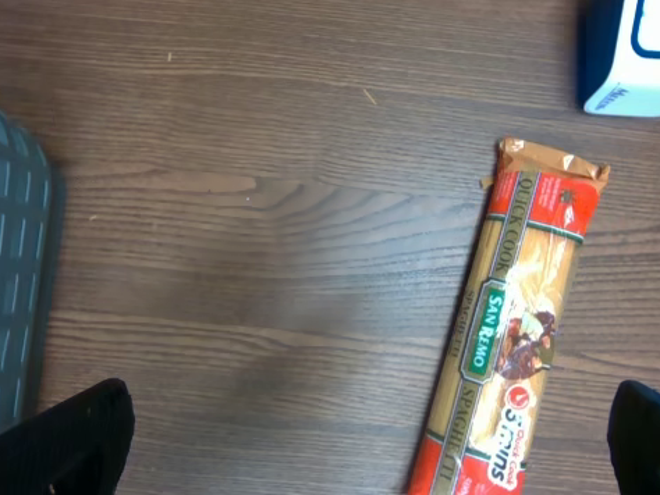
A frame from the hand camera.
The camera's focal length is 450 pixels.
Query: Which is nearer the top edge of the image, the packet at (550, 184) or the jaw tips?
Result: the packet at (550, 184)
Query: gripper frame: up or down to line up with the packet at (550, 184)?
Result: down
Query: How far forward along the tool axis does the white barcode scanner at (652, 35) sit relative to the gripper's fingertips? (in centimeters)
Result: 31.2 cm
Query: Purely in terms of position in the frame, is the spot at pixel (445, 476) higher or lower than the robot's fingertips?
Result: lower
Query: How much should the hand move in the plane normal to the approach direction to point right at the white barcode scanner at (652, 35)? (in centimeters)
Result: right: 22.1 cm; up: 6.7 cm
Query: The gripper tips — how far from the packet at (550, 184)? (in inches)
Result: 12.3 in
